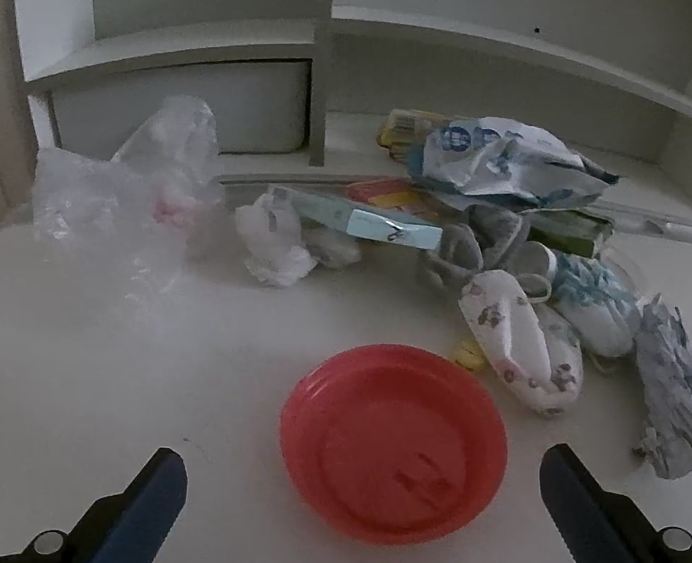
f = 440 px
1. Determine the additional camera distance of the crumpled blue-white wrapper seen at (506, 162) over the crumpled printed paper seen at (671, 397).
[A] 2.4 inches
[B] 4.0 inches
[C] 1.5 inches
[B] 4.0 inches
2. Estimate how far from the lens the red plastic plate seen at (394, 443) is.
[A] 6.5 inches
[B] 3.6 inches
[A] 6.5 inches
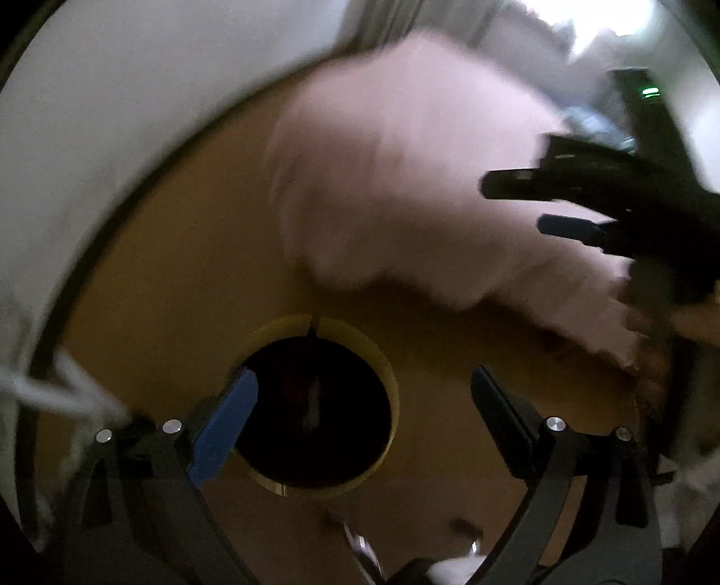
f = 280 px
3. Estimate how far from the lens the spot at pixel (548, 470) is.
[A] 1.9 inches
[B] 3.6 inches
[A] 1.9 inches
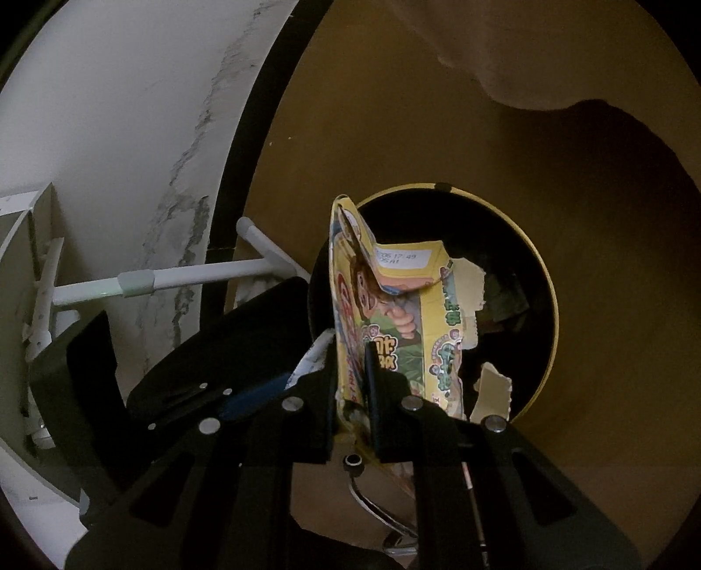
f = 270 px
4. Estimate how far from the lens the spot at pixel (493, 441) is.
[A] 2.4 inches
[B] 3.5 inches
[A] 2.4 inches
